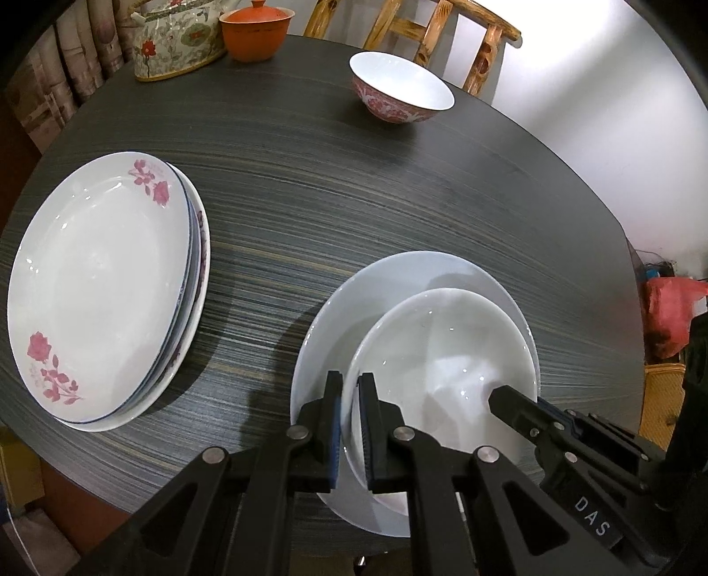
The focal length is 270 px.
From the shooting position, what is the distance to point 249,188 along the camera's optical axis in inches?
7.09

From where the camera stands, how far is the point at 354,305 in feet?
0.392

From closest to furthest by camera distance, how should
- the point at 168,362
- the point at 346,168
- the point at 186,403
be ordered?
the point at 168,362 < the point at 186,403 < the point at 346,168

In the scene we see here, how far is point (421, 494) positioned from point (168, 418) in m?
0.155

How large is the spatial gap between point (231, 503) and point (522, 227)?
1.117 feet

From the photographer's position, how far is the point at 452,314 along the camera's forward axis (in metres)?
0.135

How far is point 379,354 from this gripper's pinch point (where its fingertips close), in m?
0.019

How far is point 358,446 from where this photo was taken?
0.101 meters

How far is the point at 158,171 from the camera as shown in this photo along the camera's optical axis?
0.398 feet

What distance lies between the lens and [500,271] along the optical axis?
0.228 metres

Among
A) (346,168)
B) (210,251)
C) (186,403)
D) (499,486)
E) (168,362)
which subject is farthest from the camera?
(346,168)

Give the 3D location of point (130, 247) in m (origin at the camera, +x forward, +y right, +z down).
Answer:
(0.137, -0.148, -0.040)

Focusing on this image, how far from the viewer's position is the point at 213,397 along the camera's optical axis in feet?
0.473

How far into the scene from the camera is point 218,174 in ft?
0.576

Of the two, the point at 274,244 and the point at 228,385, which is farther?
the point at 274,244

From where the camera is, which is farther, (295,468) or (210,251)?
(210,251)

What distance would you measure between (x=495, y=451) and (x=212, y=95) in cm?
34.6

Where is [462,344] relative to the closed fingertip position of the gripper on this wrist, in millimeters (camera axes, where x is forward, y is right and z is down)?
(13, 64, -13)

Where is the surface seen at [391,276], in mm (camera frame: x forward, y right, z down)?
(127, 20, -14)

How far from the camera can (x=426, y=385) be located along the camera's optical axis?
0.150 meters

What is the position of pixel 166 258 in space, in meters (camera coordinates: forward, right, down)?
(0.146, -0.119, -0.031)

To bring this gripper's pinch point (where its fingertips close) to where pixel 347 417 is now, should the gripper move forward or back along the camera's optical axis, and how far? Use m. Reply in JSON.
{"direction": "back", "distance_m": 0.029}

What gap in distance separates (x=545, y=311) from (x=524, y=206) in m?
0.133

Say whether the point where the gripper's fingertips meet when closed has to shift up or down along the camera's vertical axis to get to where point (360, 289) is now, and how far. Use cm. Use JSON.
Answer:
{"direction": "up", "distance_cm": 4.2}

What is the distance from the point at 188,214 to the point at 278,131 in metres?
0.136

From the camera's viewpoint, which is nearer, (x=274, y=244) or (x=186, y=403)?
(x=186, y=403)

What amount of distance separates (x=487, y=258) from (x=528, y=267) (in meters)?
0.066
